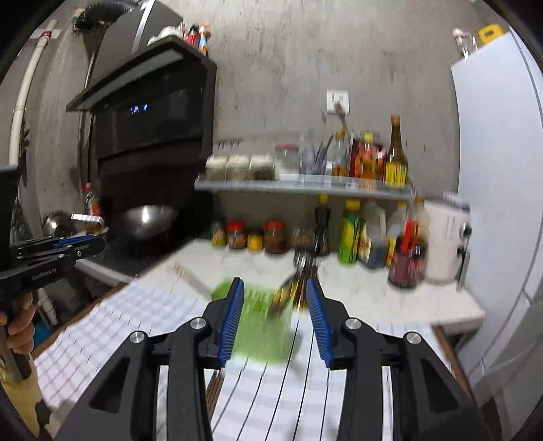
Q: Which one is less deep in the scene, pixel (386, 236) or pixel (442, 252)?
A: pixel (442, 252)
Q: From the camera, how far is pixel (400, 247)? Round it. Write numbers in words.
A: fifty-six centimetres
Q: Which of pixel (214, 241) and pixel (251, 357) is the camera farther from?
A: pixel (214, 241)
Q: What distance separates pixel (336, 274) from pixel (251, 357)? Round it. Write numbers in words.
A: forty-three centimetres
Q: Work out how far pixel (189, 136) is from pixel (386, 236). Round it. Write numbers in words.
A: eighty-eight centimetres
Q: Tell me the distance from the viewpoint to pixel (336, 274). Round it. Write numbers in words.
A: sixty-nine centimetres
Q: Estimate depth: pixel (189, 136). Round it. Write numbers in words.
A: seventy-seven centimetres
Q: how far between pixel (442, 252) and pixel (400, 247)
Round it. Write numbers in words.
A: eighteen centimetres
